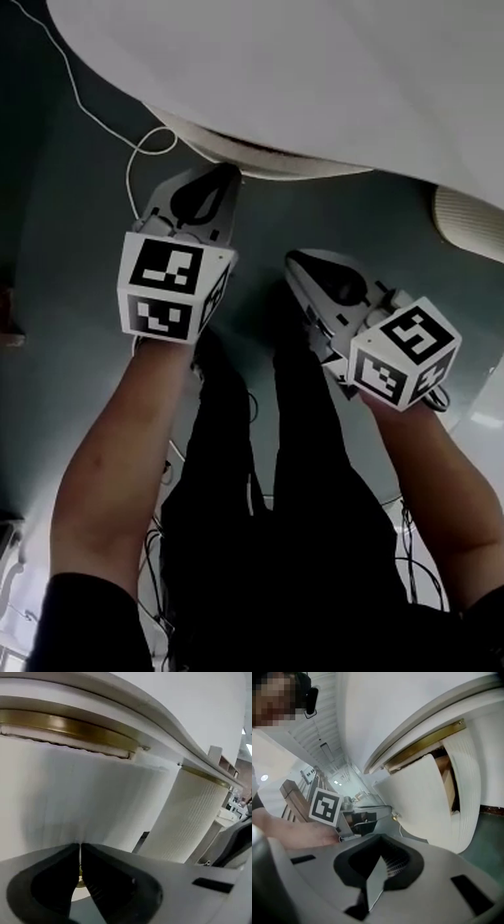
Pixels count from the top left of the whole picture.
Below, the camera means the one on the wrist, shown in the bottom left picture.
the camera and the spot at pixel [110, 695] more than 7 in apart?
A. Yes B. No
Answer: B
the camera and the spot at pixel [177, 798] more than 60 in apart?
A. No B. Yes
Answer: A
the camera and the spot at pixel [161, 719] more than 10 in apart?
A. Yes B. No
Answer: B
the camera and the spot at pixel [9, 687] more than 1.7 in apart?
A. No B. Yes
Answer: B
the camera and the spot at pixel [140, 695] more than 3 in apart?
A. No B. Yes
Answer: B
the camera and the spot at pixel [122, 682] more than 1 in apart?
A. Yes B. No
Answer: A
